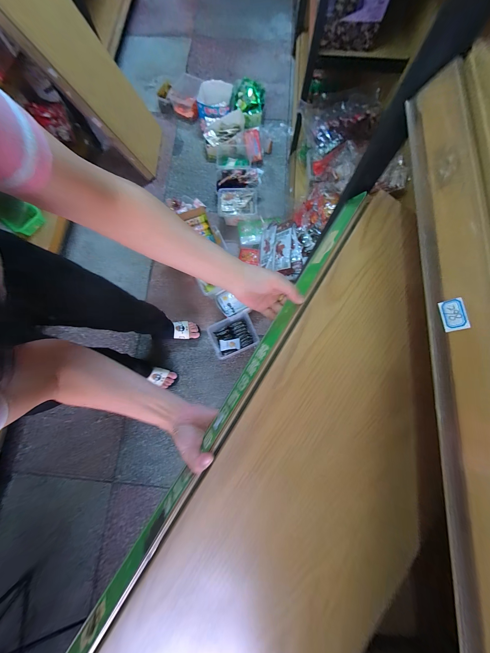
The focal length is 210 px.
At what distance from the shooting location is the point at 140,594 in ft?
0.98

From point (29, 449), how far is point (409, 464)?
1.45 metres

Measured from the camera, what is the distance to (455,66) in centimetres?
19.1

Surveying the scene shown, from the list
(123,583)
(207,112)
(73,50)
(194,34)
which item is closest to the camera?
(123,583)

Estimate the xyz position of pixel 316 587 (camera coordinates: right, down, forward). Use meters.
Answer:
(0.105, 0.384, 0.314)

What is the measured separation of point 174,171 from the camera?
1.20m

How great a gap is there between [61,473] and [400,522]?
131.4 cm

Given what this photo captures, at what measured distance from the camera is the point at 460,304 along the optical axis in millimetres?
161

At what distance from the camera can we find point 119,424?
985 mm

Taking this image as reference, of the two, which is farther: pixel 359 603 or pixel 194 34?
pixel 194 34

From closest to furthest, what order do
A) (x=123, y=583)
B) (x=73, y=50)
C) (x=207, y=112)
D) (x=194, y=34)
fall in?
(x=123, y=583)
(x=73, y=50)
(x=207, y=112)
(x=194, y=34)

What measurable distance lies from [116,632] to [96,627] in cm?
3.3

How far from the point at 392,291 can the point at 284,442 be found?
0.28 meters

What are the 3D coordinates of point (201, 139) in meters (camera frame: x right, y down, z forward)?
(-0.247, -1.062, 1.211)

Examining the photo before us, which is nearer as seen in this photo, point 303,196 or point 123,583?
point 123,583

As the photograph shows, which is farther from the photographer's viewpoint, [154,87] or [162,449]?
[154,87]

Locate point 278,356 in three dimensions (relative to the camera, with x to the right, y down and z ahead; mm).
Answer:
(49, 44, 312)

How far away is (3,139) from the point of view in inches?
6.58

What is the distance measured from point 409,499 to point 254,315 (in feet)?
2.78

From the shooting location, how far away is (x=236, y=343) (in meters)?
0.99

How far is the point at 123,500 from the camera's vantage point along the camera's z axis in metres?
0.94

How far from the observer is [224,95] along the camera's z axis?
1.13m

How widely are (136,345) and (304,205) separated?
1.03 metres
